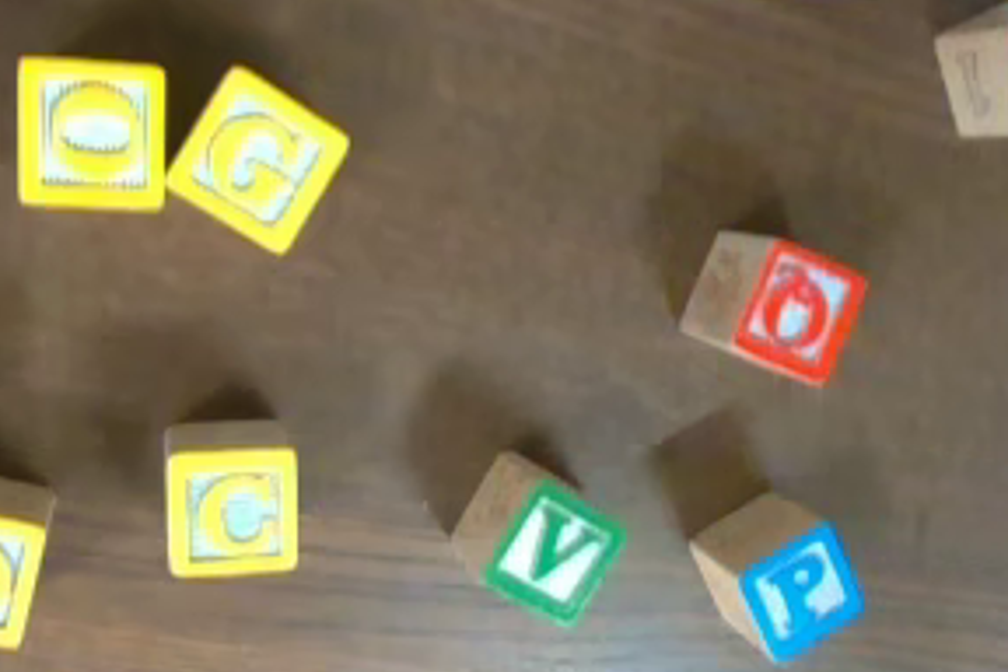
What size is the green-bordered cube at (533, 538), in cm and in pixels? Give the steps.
True size ≈ 3.8 cm
Opposite edges: (474, 502), (599, 579)
Size in pixels = √((599 − 474)² + (579 − 502)²) = 147 px
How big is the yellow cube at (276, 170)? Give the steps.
True size ≈ 3.1 cm
Opposite edges: (197, 123), (319, 197)
Size in pixels = √((319 − 197)² + (197 − 123)²) = 143 px
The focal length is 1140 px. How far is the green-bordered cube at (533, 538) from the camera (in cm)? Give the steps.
Depth = focal length × true size / size in pixels = 1140 × 3.8 / 147 = 29.5 cm
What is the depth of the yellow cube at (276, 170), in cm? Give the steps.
Depth = focal length × true size / size in pixels = 1140 × 3.1 / 143 = 24.7 cm
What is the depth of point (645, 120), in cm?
30.3
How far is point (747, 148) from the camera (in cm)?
31.2
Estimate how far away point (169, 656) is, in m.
0.303
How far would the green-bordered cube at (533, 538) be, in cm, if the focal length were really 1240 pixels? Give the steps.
Depth = focal length × true size / size in pixels = 1240 × 3.8 / 147 = 32.1 cm
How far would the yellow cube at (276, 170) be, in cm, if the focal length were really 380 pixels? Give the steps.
Depth = focal length × true size / size in pixels = 380 × 3.1 / 143 = 8.2 cm
